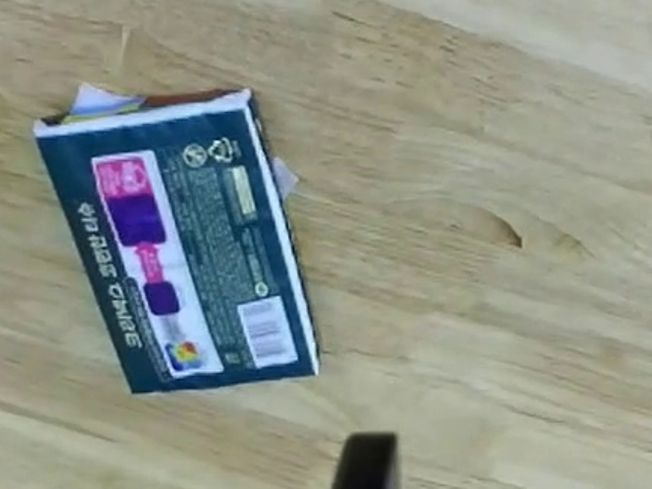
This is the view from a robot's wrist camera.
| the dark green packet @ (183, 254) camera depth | 59.8cm. |
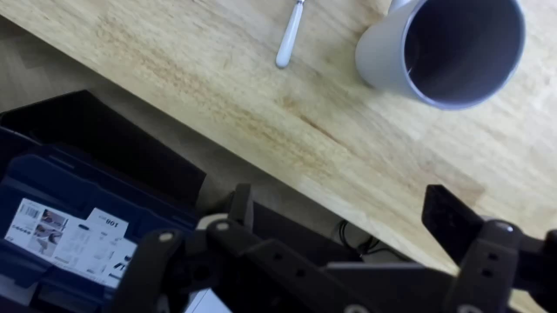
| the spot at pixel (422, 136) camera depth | 35.9cm. |
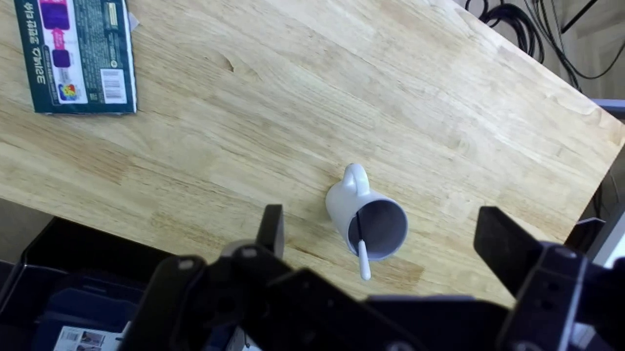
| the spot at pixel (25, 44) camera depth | 40.0cm. |
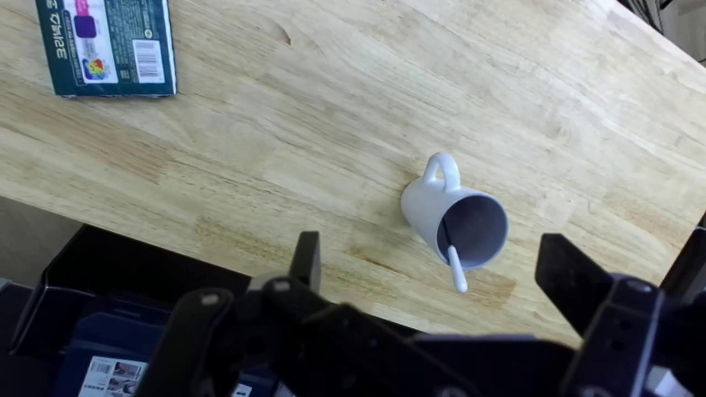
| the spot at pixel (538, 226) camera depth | 58.9cm. |
